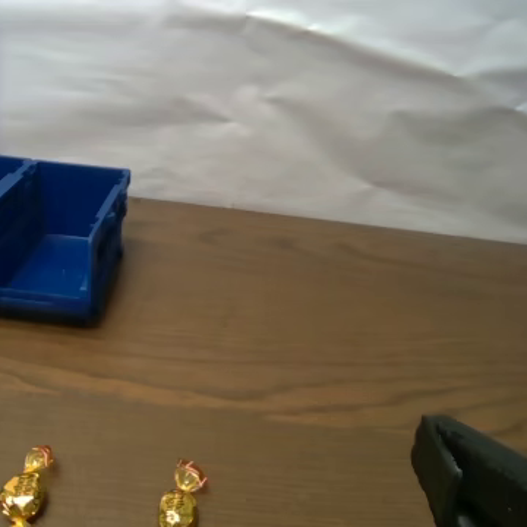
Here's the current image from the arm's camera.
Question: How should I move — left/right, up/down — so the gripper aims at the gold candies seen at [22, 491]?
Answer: Just 0.093 meters left and 0.146 meters down.

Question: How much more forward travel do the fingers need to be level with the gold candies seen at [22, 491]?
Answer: About 0.089 meters, forward only.

